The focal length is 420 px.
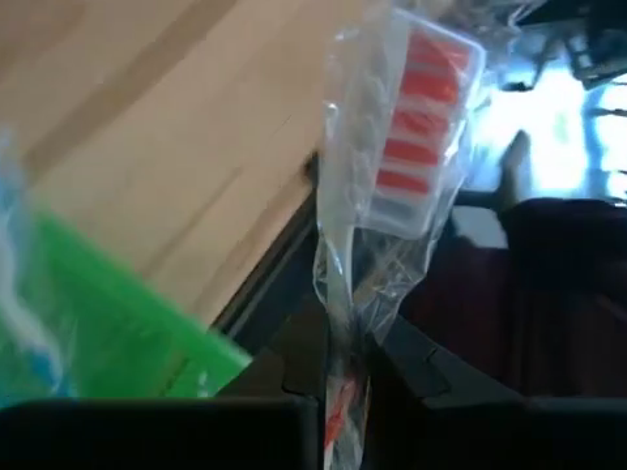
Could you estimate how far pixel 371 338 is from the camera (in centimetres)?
7.9

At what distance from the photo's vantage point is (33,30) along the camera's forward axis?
17.3cm

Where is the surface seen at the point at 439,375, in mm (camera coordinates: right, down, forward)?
(19, 21, 64)

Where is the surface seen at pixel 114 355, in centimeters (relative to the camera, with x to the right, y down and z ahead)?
(-9.6, 5.8, 20.0)

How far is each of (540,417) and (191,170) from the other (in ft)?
0.746

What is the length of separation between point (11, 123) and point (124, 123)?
1.89 inches

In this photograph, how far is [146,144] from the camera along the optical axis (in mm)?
217

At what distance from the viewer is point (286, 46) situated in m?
0.269

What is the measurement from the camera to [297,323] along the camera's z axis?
0.278 feet

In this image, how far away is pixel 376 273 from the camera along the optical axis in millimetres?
87

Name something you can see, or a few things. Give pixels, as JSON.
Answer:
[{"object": "clear-plastic stick", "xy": [387, 196]}]

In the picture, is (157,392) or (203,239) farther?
(203,239)

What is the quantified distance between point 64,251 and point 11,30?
9.2 centimetres

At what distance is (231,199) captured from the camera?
262 millimetres

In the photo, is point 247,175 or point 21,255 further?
point 247,175

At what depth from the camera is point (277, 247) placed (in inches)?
11.74

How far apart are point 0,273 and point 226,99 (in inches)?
5.69
